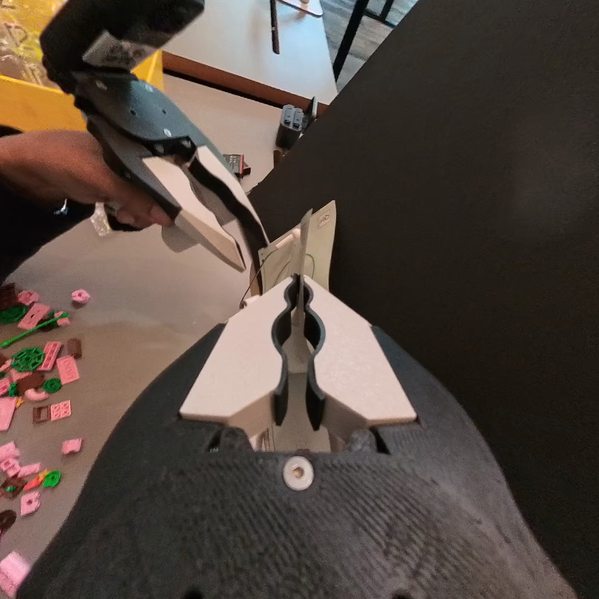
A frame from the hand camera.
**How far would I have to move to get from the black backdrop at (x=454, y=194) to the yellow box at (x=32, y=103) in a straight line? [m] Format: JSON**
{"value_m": 0.533}

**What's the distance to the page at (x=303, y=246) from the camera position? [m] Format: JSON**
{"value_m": 0.161}

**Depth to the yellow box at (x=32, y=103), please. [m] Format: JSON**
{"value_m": 0.341}

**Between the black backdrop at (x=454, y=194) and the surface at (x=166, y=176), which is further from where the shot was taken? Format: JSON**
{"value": "surface at (x=166, y=176)"}

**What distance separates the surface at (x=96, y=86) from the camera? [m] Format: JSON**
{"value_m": 0.163}

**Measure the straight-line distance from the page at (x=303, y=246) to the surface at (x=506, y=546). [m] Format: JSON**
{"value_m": 0.144}

